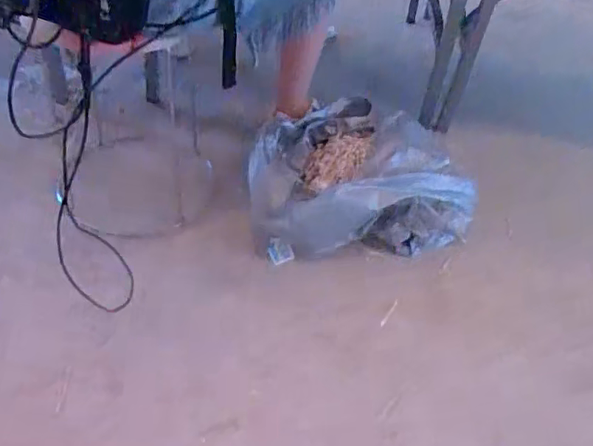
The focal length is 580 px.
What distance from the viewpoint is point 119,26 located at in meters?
0.89

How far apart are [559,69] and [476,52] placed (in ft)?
0.91

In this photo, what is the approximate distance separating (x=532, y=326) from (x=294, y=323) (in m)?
0.48

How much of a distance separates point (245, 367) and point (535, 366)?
1.847 feet

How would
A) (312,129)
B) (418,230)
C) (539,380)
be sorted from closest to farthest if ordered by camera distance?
(539,380) → (418,230) → (312,129)

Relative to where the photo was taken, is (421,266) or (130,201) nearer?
(421,266)

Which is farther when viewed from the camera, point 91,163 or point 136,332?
point 91,163

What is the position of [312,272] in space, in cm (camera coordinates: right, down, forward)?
(3.3, 10.4, 121.5)

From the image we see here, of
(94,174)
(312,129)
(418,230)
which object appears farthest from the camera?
(94,174)

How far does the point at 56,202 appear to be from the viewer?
4.257ft

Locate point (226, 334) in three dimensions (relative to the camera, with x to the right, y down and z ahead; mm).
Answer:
(-148, 234, 1219)

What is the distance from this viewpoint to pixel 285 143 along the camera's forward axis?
4.436ft

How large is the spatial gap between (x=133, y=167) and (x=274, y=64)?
437 mm

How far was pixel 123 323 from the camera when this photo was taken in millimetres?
1170

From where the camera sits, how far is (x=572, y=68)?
156.0 cm

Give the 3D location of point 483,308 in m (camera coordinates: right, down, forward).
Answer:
(0.384, 0.175, 1.190)

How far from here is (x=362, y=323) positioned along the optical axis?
1.16 metres

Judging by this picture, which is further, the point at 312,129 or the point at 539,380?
the point at 312,129

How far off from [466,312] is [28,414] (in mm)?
840

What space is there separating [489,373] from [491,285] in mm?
201

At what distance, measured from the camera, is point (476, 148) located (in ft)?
5.03

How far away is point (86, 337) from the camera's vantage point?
1.15m

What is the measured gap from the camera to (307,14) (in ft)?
4.07
